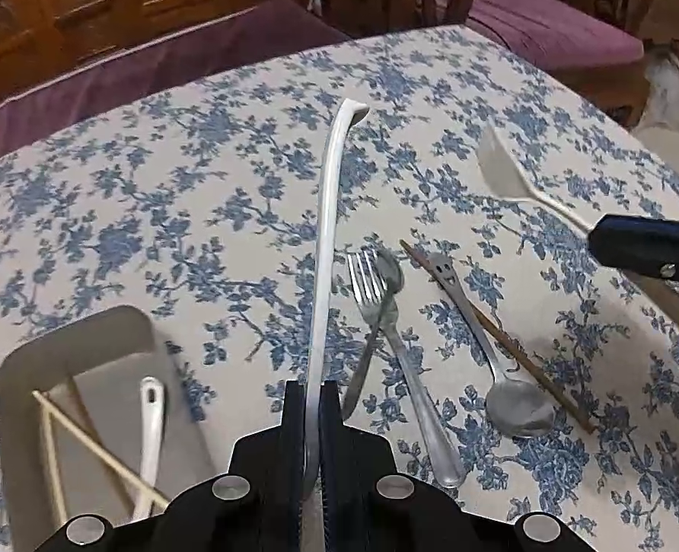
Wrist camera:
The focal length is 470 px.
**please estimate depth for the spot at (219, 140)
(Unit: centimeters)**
I'd estimate 49.1 cm.

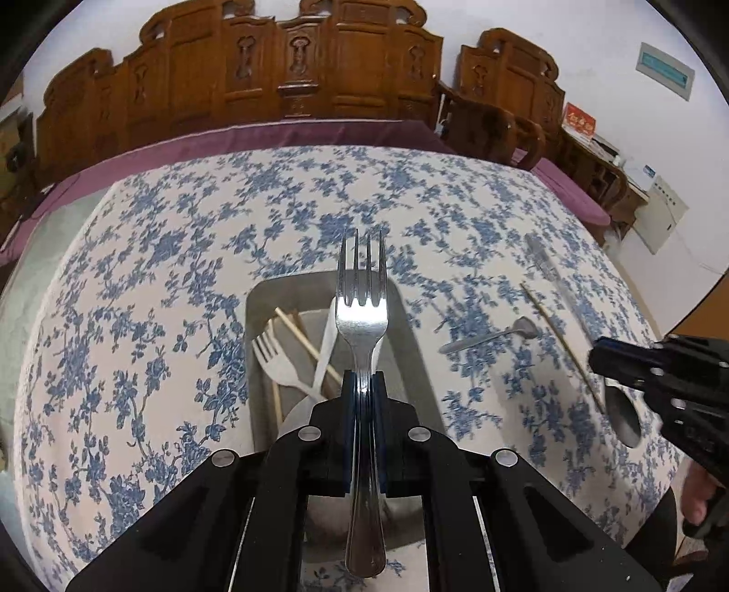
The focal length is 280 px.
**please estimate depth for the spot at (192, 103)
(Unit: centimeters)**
I'd estimate 74.3 cm.

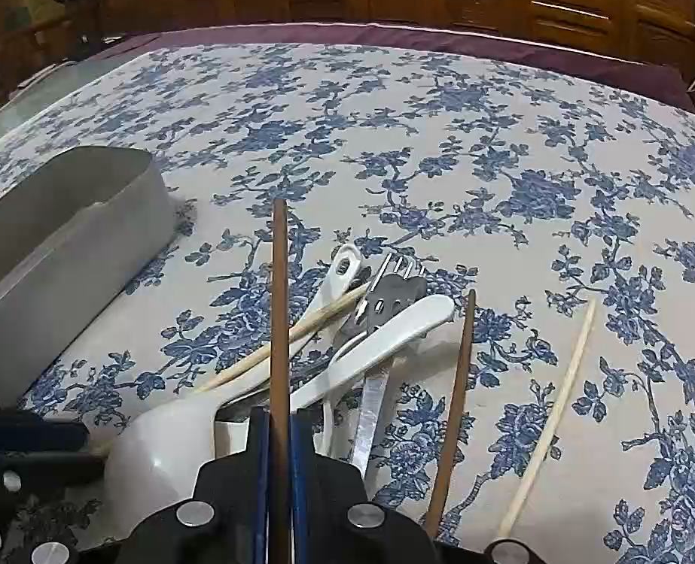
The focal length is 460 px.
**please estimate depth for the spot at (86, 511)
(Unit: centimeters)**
I'd estimate 15.8 cm.

